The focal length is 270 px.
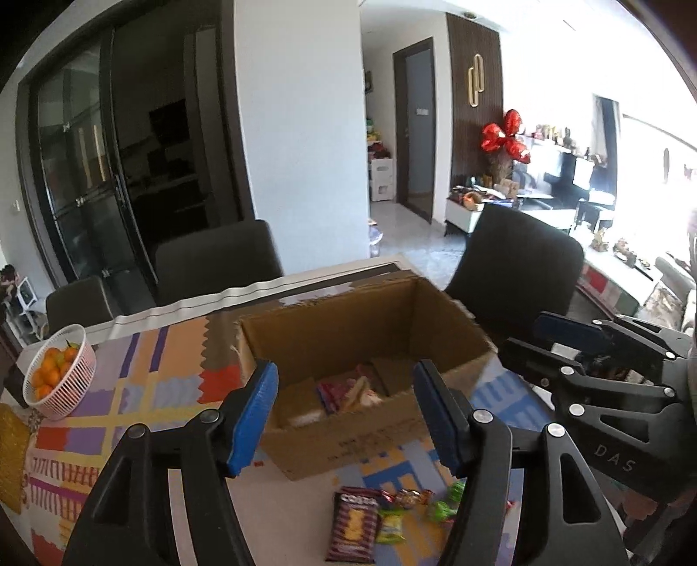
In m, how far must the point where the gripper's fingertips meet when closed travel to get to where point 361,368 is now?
0.268

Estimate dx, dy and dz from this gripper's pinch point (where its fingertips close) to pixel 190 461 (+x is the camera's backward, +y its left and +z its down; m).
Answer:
(0.077, 0.042, 0.010)

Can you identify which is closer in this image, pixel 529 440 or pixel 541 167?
pixel 529 440

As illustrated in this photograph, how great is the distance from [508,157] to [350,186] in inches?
71.73

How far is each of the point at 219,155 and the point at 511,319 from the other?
4.816 feet

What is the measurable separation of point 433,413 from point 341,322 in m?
0.248

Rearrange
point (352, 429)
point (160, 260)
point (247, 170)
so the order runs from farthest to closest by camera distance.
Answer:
1. point (247, 170)
2. point (160, 260)
3. point (352, 429)

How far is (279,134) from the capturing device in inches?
41.42

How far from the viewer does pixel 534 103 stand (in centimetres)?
177.8

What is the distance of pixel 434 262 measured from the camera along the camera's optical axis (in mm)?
2129

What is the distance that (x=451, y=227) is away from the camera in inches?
95.95

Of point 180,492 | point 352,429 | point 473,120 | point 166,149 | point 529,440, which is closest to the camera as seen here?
point 529,440

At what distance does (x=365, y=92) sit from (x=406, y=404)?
445.1 cm

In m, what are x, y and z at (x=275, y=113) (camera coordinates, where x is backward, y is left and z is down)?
(-0.986, 0.319, -0.836)

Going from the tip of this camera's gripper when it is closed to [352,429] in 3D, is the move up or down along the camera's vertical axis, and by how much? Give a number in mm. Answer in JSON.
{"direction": "down", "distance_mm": 78}

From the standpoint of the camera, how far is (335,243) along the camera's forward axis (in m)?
1.473

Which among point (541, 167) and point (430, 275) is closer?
point (430, 275)

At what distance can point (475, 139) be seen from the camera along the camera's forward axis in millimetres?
2005

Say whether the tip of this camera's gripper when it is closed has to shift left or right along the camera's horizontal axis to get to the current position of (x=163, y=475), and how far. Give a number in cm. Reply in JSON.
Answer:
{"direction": "left", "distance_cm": 5.7}

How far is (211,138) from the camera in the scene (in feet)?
3.597

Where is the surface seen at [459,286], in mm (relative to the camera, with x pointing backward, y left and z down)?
(-830, -376, -32)

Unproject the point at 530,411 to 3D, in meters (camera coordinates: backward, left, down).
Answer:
(-0.302, -0.276, 0.171)

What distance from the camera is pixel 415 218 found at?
296.9cm

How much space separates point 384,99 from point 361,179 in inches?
103.29

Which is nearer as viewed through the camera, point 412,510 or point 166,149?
point 412,510

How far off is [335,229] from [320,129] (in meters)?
0.544

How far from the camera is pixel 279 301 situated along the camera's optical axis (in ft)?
1.846
